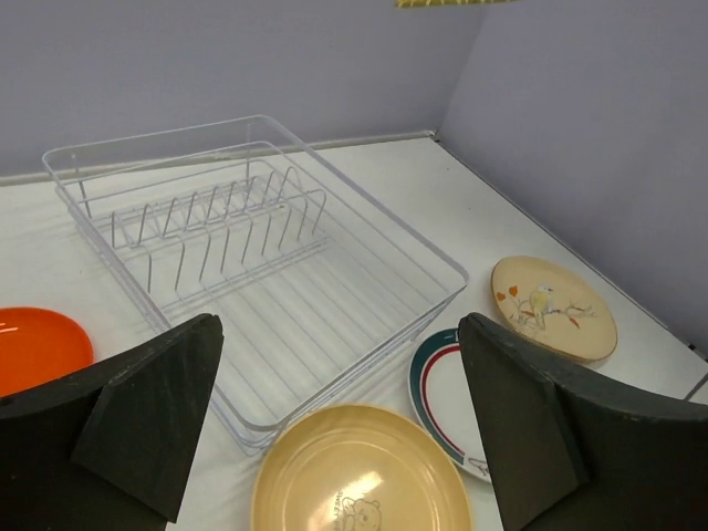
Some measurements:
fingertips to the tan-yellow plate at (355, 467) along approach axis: 3.4cm
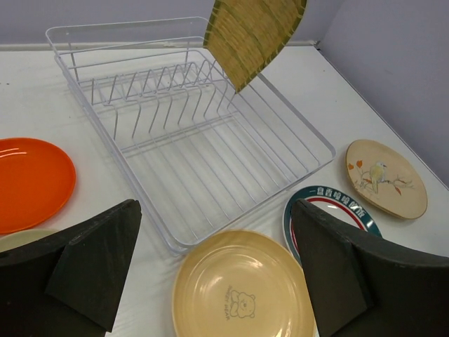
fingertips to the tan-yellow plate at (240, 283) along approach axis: 4.0cm
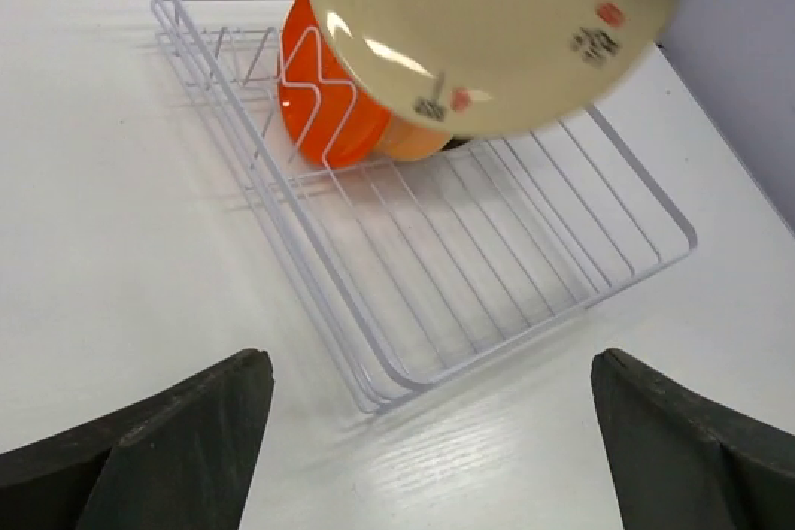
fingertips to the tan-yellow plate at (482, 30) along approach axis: 16.2cm
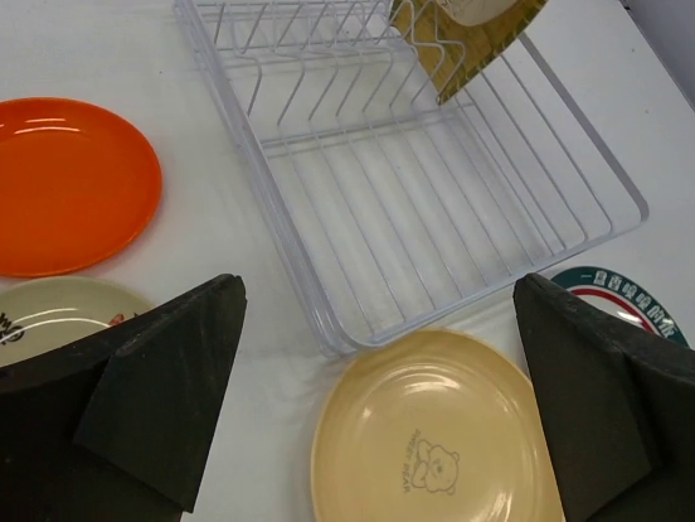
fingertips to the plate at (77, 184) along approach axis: 17.7cm
